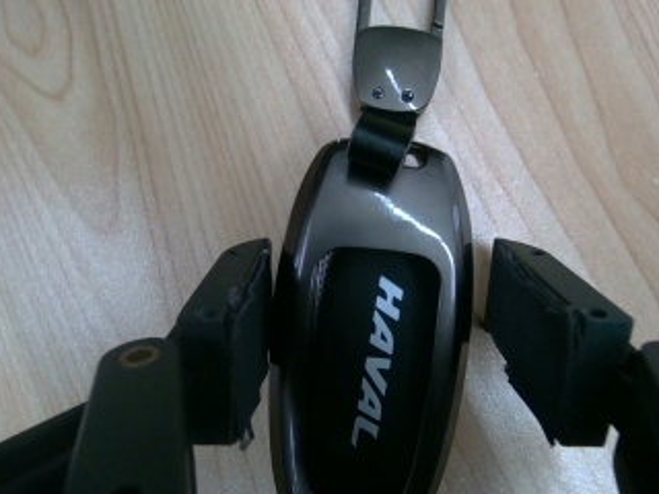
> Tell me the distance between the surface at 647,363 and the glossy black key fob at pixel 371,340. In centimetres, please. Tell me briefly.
Estimated: 4.2 cm.
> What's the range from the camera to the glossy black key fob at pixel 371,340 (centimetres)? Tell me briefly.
Looks like 8.1 cm.
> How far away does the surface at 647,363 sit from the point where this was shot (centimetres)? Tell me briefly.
The camera is 6.1 cm from the surface at 647,363.
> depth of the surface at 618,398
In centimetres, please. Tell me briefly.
Depth: 6.6 cm.
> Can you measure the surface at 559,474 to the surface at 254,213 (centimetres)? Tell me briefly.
Around 9.7 cm, point to point.
